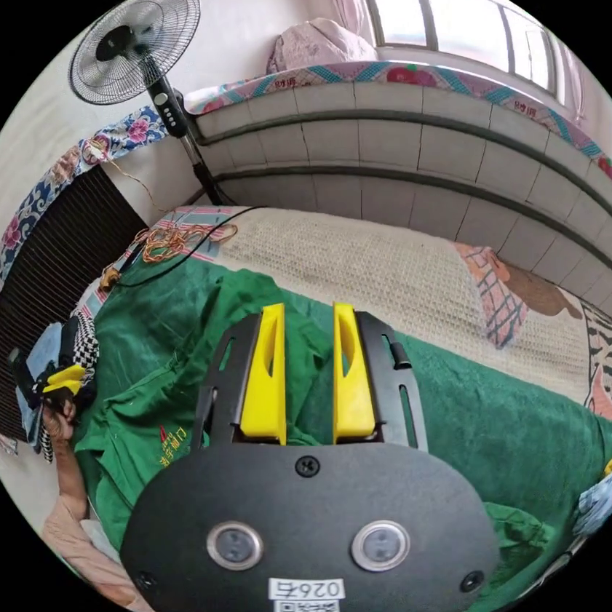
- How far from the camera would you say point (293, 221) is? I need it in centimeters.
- I'd estimate 54.2 cm.
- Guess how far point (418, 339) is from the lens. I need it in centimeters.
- The camera is 29.2 cm from point (418, 339).
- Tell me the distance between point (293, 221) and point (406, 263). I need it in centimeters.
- They're about 32.2 cm apart.
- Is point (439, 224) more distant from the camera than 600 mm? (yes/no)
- yes
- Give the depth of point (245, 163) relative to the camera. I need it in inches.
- I'd estimate 41.3 in.
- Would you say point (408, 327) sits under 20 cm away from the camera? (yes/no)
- no
